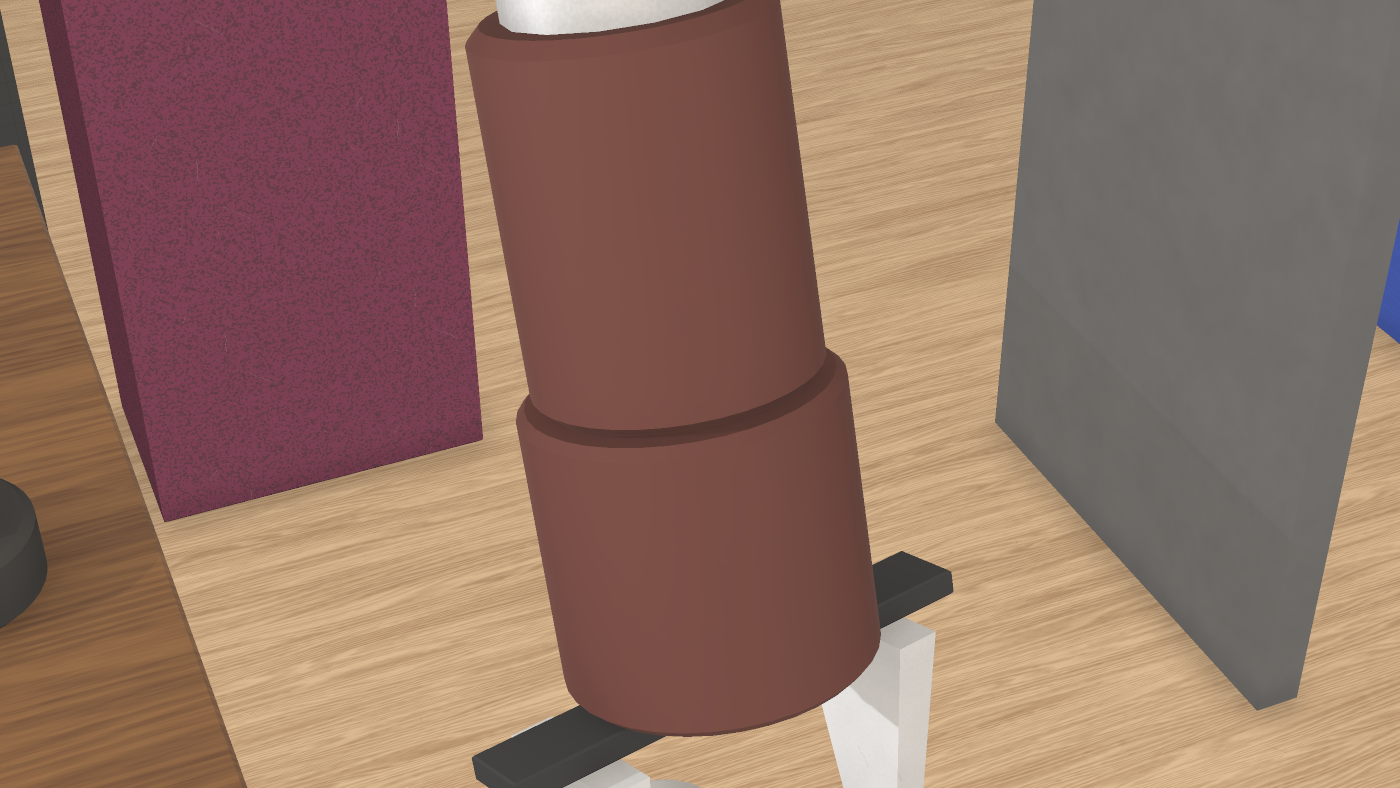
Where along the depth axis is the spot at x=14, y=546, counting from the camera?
About 0.9 m

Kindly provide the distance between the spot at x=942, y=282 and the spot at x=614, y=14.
About 2.2 m

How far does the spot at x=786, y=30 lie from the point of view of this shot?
About 3.1 m

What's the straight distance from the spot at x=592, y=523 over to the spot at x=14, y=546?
About 0.5 m

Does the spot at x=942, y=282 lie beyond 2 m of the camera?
Yes

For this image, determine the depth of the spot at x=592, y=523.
About 0.4 m

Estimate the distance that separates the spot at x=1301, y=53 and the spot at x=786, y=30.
About 1.5 m

